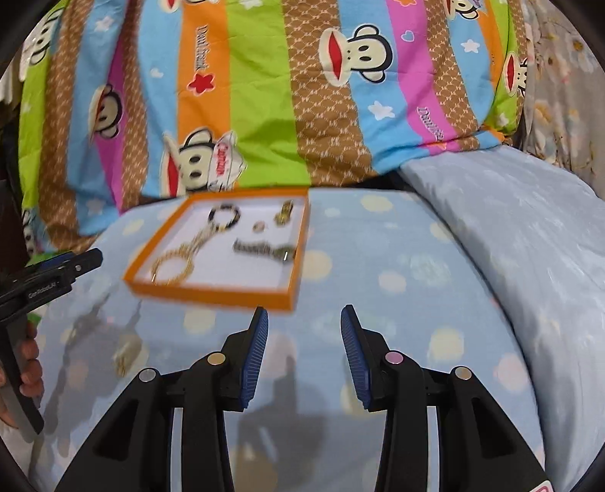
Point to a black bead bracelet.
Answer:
[224,214]

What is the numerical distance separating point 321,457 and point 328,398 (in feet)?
0.157

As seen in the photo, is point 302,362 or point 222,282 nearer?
point 302,362

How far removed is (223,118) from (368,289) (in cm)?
48.2

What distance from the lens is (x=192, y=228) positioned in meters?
0.344

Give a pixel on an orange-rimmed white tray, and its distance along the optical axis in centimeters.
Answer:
(211,295), 21.1 centimeters

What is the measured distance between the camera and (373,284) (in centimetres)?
23.5

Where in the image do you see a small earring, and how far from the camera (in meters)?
(259, 227), 0.329 meters

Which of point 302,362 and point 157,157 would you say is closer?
point 302,362

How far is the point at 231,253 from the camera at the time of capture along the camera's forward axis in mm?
293

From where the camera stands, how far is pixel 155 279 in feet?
0.858

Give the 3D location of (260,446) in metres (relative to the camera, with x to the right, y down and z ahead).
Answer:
(-0.030, 0.140, 0.120)

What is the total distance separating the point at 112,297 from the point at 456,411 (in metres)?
0.359

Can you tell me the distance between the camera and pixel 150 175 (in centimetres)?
49.0

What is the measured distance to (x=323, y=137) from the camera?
0.479m

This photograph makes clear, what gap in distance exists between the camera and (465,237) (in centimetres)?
25.5

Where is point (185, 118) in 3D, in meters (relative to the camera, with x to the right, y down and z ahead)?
(-0.274, -0.300, 0.449)

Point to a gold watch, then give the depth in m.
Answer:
[284, 213], 0.346 m

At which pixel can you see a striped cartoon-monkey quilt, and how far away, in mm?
(303,94), 466 mm

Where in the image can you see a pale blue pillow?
[513,235]

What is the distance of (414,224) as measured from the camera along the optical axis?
1.033 feet

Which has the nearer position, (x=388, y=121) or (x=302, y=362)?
(x=302, y=362)

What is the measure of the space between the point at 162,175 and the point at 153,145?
92 mm
